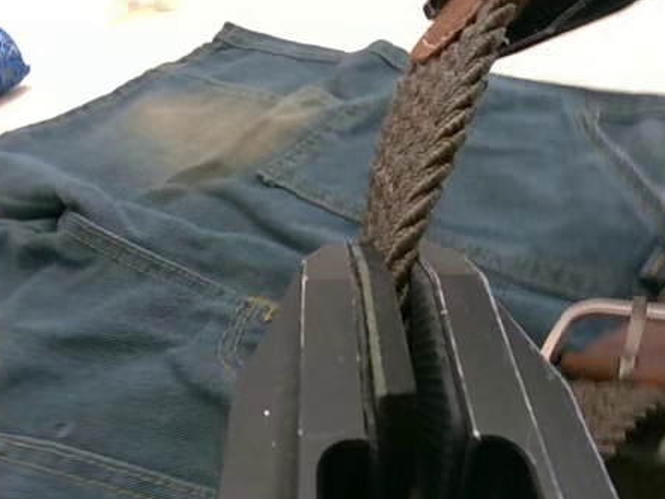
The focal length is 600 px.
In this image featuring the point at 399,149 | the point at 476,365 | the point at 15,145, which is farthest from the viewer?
the point at 15,145

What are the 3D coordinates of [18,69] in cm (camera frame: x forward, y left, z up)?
(52.9, 28.4, 16.3)

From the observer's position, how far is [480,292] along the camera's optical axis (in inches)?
2.90

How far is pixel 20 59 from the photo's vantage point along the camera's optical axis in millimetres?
528

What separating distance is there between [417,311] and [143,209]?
10.46 inches

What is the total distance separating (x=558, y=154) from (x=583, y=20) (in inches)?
7.43

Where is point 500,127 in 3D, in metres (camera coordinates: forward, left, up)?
(0.341, -0.098, 0.072)

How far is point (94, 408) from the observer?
224 millimetres

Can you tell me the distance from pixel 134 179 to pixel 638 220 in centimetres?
27.6

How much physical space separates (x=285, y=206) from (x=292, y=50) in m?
0.23

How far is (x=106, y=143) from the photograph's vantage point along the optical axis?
0.41m

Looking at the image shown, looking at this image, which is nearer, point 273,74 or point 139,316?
point 139,316

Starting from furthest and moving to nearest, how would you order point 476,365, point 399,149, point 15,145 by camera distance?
point 15,145
point 399,149
point 476,365

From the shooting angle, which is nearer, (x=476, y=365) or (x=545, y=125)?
(x=476, y=365)

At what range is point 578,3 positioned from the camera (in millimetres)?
126

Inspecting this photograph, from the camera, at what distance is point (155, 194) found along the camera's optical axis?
1.113ft

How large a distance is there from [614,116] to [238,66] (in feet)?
0.98

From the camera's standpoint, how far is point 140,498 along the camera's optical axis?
19.1 centimetres

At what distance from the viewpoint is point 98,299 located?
0.896ft

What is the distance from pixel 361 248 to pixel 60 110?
1.567 ft

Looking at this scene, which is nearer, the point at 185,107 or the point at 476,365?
the point at 476,365

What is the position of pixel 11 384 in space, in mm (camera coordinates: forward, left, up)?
(238, 130, -54)

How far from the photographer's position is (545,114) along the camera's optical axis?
0.34 m
